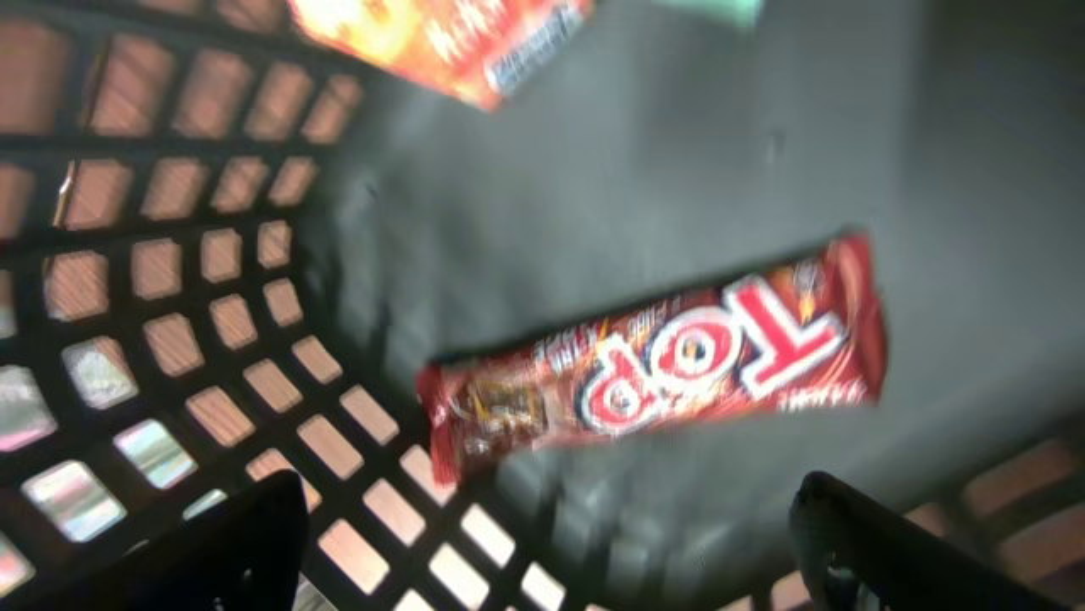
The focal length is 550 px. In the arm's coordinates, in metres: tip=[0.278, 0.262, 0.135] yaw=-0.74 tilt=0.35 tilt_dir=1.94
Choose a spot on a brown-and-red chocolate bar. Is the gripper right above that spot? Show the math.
Brown-and-red chocolate bar: at (763, 345)
Spot straight below the gripper: (640, 318)
Gap right in the picture: about 0.041 m
Gap up in the picture: about -0.002 m
Picture right, in the arm's axes = (cos(yaw), sin(yaw)) = (cos(-0.74), sin(-0.74)) = (0.738, -0.674)
Picture up, in the arm's axes = (-sin(yaw), cos(yaw)) = (0.674, 0.738)
Move = gap right * picture right + gap up * picture up = 0.041 * (0.738, -0.674) + (-0.002) * (0.674, 0.738) = (0.029, -0.029) m
Goal = tip + move = (0.278, 0.262) + (0.029, -0.029) = (0.307, 0.233) m
Length of the move = sqrt(0.029^2 + (-0.029)^2) = 0.041 m
Lined up (within 0.02 m)? 0.041 >= 0.02, so no
